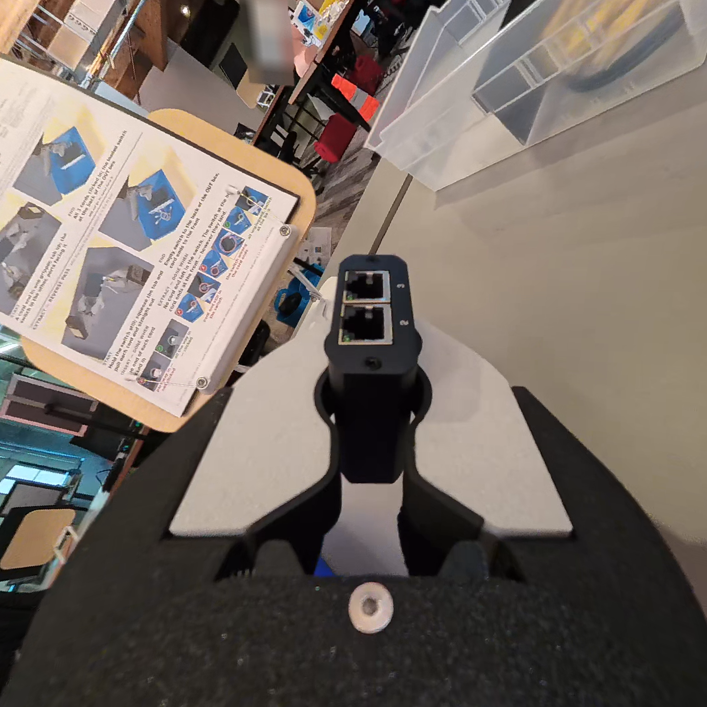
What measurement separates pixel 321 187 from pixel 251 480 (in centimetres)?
472.2

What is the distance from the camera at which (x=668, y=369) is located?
0.556ft

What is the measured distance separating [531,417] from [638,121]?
0.29 m

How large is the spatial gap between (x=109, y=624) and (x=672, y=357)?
227mm

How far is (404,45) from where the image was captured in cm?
372.8

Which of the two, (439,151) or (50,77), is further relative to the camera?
(50,77)

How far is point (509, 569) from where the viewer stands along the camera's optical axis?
2.35 inches

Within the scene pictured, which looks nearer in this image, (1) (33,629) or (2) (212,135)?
(1) (33,629)

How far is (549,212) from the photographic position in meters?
0.28

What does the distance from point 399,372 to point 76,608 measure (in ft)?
0.22

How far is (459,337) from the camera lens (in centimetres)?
30.5

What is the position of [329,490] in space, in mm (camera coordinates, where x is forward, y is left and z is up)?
(71, 4, -26)

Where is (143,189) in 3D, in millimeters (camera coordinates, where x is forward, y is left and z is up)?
(447, 241, 191)

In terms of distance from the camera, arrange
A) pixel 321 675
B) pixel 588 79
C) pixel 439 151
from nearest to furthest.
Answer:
pixel 321 675, pixel 588 79, pixel 439 151

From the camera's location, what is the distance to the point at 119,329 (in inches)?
17.34

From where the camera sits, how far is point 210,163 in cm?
44.3

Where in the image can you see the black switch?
(373, 340)

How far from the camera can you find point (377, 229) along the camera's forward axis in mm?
553
